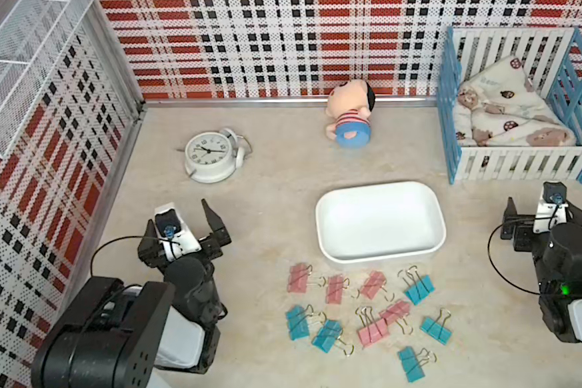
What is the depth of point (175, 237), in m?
0.736
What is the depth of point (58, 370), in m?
0.451
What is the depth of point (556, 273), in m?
0.733
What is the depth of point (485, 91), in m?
1.173
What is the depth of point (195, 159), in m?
1.065
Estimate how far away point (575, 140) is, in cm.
105.9
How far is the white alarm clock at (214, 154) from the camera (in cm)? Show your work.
Physical size ≈ 12.6 cm
Edge pixels: (194, 134), (233, 173)
Apparent size = √((233 - 194)² + (173 - 134)²) = 55 px
Focal length ≈ 490 px
Depth = focal length × physical size / apparent size = 490 × 12.6 / 55 = 112.3 cm
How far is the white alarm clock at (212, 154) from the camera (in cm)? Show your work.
Physical size ≈ 14.3 cm
Edge pixels: (190, 177), (235, 131)
Apparent size = √((235 - 190)² + (177 - 131)²) = 64 px
Depth = focal length × physical size / apparent size = 490 × 14.3 / 64 = 109.5 cm
